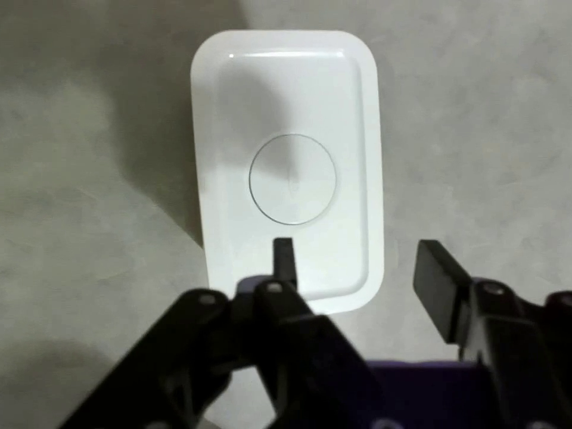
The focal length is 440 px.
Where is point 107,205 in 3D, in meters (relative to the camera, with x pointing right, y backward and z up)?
(-0.152, -0.372, 0.007)

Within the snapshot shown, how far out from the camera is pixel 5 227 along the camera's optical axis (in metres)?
0.355

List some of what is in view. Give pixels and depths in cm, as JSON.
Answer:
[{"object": "single button", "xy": [293, 180], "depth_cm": 24.1}]

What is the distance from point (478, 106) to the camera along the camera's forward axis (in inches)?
17.63

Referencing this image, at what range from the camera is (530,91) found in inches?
18.15

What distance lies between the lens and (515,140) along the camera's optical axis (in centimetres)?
46.3

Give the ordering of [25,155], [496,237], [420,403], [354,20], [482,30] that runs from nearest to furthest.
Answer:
[420,403] → [25,155] → [354,20] → [482,30] → [496,237]

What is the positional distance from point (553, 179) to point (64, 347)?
1.697 feet

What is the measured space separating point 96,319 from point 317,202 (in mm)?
248

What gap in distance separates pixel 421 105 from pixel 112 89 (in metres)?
0.286

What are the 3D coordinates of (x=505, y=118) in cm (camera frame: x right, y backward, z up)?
(22.8, -45.7, 9.9)

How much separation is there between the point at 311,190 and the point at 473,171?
0.913 ft

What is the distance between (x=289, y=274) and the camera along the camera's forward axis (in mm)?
134

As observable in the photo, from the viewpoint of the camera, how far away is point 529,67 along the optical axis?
457 mm

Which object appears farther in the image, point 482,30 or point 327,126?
point 482,30

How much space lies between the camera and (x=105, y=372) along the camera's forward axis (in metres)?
0.387

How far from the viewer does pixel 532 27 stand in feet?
1.488
